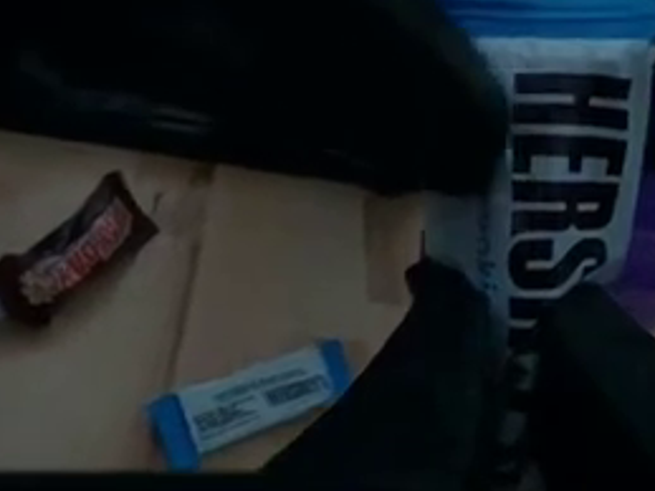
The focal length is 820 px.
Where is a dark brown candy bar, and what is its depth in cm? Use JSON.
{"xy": [107, 231], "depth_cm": 41.0}
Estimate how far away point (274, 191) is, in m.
0.504
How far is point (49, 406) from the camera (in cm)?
35.1
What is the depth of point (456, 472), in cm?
6.0
